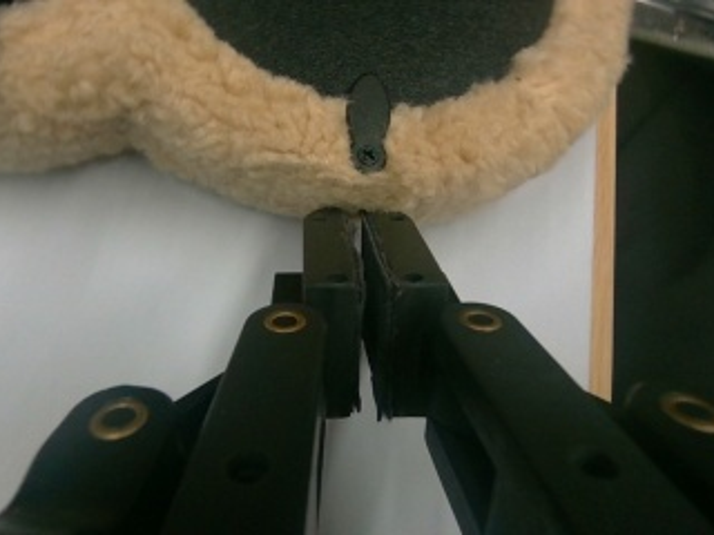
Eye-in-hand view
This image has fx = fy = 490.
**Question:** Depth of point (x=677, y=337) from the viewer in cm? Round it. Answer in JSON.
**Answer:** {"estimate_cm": 19}

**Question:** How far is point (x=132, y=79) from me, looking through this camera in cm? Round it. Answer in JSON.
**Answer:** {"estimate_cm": 10}

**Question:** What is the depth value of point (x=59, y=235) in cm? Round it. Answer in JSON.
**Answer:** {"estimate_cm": 11}

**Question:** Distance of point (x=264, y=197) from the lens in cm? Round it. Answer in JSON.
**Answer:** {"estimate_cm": 10}

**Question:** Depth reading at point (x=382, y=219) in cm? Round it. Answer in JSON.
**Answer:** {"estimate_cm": 10}

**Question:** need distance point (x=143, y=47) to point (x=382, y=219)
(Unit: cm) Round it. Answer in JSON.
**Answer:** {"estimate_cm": 6}

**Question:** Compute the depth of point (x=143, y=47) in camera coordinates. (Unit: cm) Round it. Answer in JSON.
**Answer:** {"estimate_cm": 10}

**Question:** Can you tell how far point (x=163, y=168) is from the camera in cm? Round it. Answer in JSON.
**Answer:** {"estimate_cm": 12}

